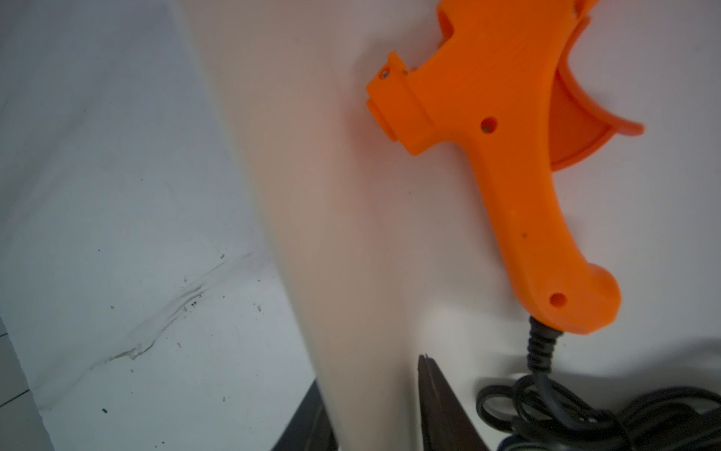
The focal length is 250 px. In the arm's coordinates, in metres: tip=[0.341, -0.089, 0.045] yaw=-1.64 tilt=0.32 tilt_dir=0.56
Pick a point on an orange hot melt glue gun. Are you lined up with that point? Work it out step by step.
Orange hot melt glue gun: pixel (507, 156)
Spot straight below the gripper: (384, 320)
Gap right in the picture ≈ 0.042 m
Gap up in the picture ≈ 0.073 m
Picture right, in the arm's axes = (cos(yaw), sin(yaw)) = (cos(-1.64), sin(-1.64)) = (-0.069, -0.998)
Picture up, in the arm's axes = (-sin(yaw), cos(yaw)) = (0.998, -0.069)
Move = gap right × picture right + gap up × picture up = 0.042 × (-0.069, -0.998) + 0.073 × (0.998, -0.069) = (0.070, -0.047) m
New position = tip + move = (0.341, -0.089) + (0.070, -0.047) = (0.411, -0.136) m
Length of the move = √(0.070² + (-0.047)²) = 0.084 m
Lined up (within 0.02 m)? 0.084 ≥ 0.02, so no
